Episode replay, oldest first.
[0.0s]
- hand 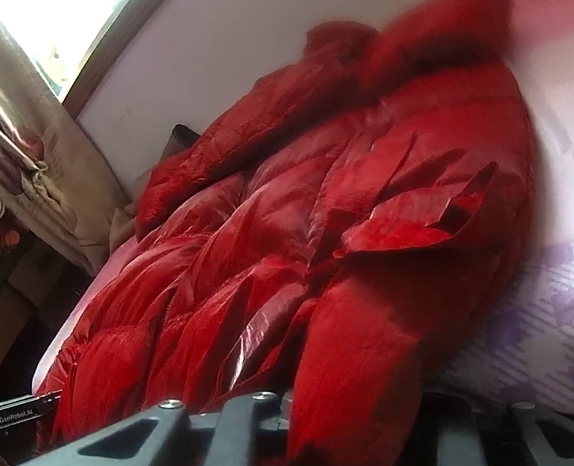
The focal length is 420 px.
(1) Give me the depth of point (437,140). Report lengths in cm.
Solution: 16.5 cm
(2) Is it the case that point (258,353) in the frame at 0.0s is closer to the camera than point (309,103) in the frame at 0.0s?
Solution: yes
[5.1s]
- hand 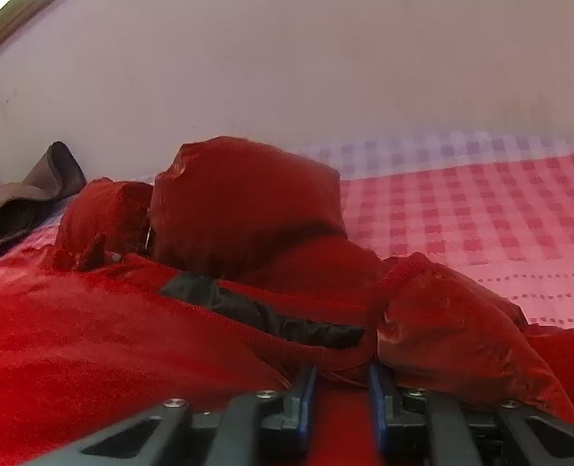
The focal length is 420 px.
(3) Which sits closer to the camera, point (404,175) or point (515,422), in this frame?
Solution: point (515,422)
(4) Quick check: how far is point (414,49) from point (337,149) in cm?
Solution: 14.1 cm
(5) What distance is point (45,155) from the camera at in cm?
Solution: 63.5 cm
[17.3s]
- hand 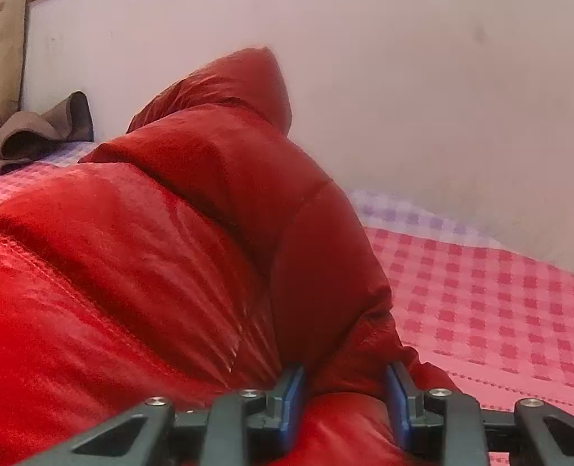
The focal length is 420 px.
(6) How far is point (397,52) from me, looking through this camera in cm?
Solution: 43.6 cm
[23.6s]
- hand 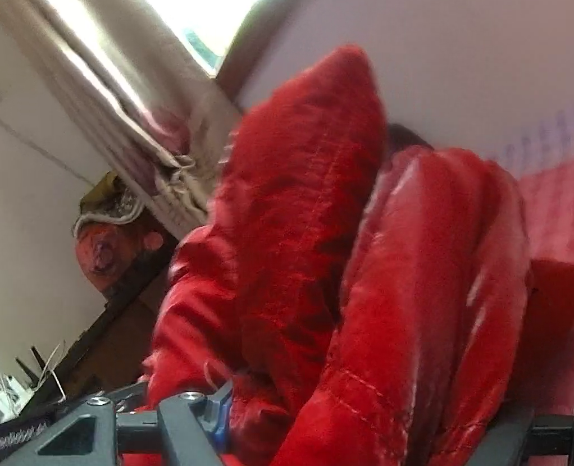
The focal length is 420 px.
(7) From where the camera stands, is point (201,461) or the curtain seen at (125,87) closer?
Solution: point (201,461)
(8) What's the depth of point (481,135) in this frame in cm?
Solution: 47.9 cm
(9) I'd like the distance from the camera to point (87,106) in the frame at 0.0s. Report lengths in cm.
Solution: 104.3 cm
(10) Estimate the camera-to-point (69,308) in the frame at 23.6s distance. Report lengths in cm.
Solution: 145.2 cm
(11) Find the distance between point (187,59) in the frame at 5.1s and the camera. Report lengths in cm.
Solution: 49.9 cm
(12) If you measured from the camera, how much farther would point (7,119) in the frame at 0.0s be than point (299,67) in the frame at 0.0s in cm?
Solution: 58.4 cm
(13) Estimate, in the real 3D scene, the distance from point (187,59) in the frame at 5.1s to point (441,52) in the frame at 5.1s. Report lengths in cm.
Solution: 30.8 cm
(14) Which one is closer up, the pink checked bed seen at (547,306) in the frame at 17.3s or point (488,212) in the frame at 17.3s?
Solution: the pink checked bed seen at (547,306) in the frame at 17.3s
